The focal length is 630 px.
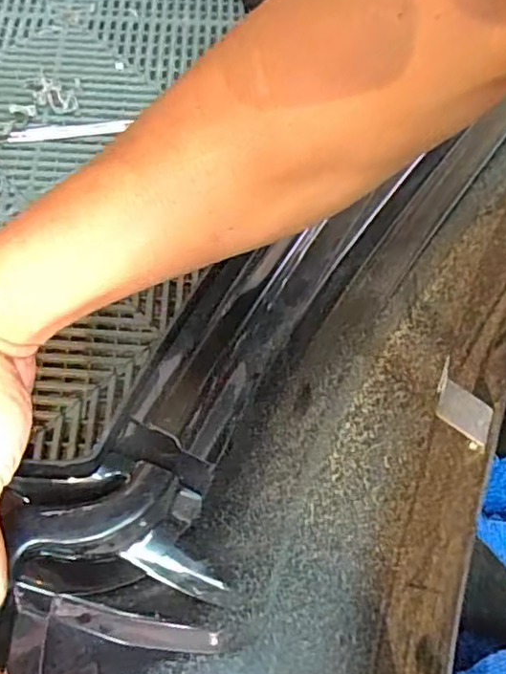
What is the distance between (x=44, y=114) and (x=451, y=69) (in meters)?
0.505

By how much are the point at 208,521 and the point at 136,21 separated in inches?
24.49

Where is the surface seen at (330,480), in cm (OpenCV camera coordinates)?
(4.2, 8.1, 35.8)

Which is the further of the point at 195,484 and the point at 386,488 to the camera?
the point at 386,488

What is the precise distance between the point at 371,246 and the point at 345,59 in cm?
18.3

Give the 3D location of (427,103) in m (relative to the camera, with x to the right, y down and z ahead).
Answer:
(0.064, -0.087, 0.248)

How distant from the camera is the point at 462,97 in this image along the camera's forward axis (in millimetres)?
255

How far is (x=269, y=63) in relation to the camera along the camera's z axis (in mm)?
234

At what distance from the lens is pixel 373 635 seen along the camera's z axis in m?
0.317

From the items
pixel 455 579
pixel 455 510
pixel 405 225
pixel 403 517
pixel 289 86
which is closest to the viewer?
pixel 289 86

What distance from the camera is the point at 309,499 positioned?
1.149 ft

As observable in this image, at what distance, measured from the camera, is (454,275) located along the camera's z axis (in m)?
0.429

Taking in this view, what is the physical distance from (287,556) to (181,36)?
61.1 cm

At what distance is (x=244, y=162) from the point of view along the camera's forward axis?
0.237 metres

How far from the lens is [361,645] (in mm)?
315

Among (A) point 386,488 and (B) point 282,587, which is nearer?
(B) point 282,587

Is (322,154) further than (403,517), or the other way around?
(403,517)

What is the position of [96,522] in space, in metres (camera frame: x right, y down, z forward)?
(-0.070, 0.083, 0.271)

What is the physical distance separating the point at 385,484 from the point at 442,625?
4.03 inches

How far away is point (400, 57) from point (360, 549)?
23.8 centimetres

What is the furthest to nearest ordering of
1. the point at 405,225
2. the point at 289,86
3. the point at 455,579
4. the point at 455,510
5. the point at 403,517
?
the point at 405,225 > the point at 403,517 > the point at 455,510 > the point at 455,579 > the point at 289,86

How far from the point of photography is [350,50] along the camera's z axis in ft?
0.757

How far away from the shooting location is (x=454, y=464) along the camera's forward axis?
32.3 cm
